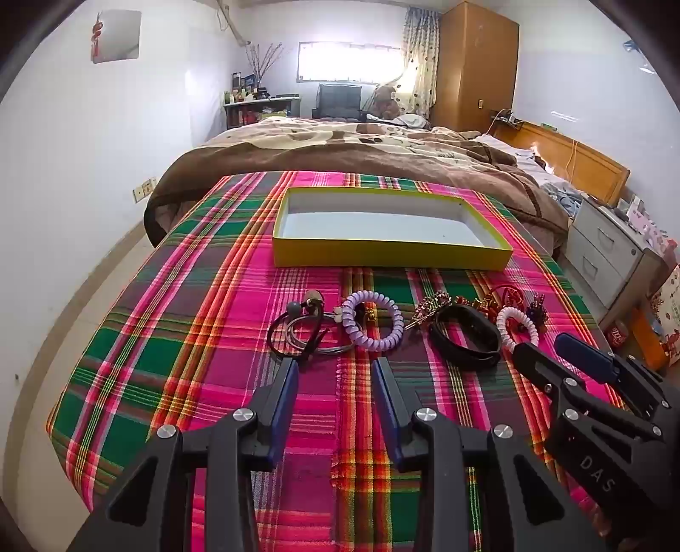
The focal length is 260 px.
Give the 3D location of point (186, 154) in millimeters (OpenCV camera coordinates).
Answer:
(-566, -537, 758)

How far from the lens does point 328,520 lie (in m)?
0.10

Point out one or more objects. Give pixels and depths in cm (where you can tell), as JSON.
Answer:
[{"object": "plaid cloth", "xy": [179, 340], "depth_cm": 18.7}, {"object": "purple coil band", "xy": [374, 321]}]

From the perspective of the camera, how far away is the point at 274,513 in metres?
0.10

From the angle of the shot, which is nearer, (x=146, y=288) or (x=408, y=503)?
(x=408, y=503)

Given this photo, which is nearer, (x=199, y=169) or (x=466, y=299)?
(x=466, y=299)

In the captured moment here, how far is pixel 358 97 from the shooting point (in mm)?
2188

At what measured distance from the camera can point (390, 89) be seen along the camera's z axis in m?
2.08

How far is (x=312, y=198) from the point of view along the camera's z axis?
35.6 cm

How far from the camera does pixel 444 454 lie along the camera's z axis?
0.188ft

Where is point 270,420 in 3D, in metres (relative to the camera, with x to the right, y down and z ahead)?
(-0.021, 0.039, 0.074)

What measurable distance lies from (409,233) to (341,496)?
0.987 ft

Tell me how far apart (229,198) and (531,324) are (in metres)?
0.46

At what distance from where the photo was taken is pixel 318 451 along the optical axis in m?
0.14

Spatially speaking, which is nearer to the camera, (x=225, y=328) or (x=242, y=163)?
(x=225, y=328)

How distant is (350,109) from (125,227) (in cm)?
239.7

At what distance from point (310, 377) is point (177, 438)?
0.12m

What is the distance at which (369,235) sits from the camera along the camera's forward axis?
31.3cm
